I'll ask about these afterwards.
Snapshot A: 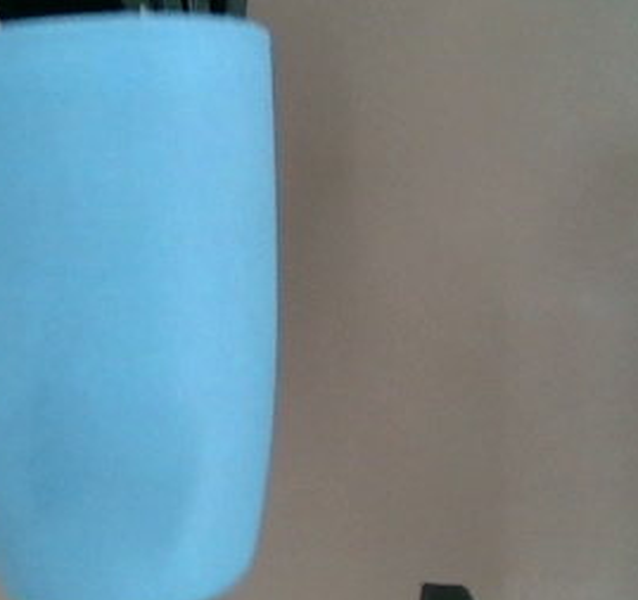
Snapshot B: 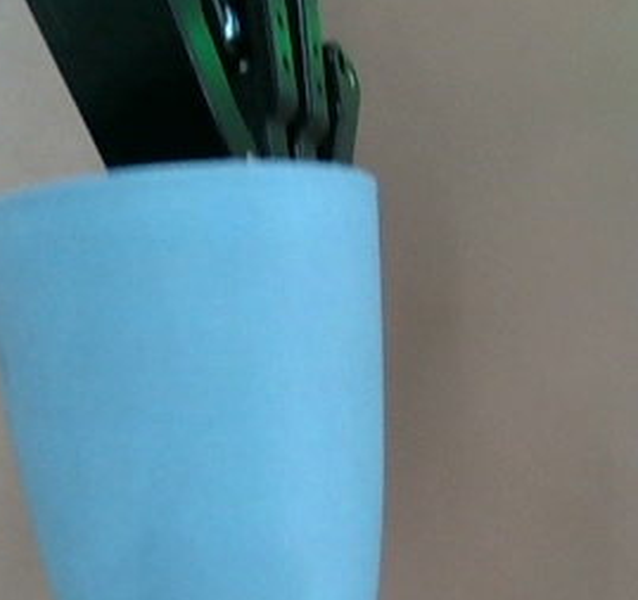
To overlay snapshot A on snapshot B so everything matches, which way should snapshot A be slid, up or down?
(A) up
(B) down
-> B
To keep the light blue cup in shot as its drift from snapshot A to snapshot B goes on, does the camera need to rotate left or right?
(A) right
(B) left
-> A
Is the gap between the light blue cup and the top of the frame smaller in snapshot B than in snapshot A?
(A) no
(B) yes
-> A
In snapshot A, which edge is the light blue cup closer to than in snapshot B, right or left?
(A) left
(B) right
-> A
